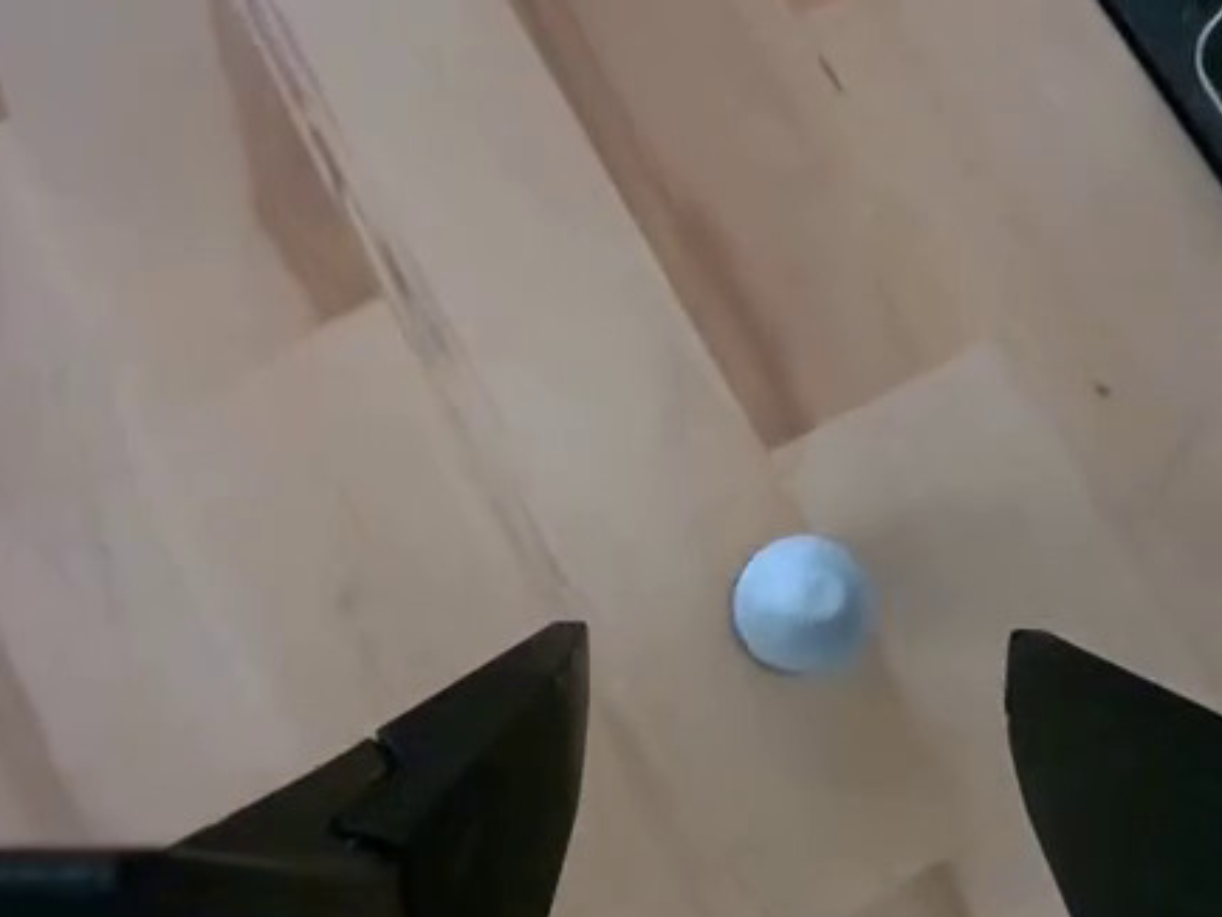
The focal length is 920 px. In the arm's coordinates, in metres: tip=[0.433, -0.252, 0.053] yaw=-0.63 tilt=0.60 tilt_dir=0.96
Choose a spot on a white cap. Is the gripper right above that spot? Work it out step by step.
White cap: at (802, 599)
Where the gripper would land: (800, 694)
Offset right in the image ≈ -0.002 m
Offset up in the image ≈ 0.008 m
Image right, in the arm's axes = (cos(yaw), sin(yaw)) = (cos(-0.63), sin(-0.63)) = (0.808, -0.589)
Image up, in the arm's axes = (-sin(yaw), cos(yaw)) = (0.589, 0.808)
Move = offset right × image right + offset up × image up = -0.002 × (0.808, -0.589) + 0.008 × (0.589, 0.808) = (0.003, 0.008) m
Goal = tip + move = (0.433, -0.252) + (0.003, 0.008) = (0.436, -0.244) m
Distance to move = √(0.003² + 0.008²) = 0.009 m
Lined up (within 0.02 m)? 0.009 < 0.02, so yes
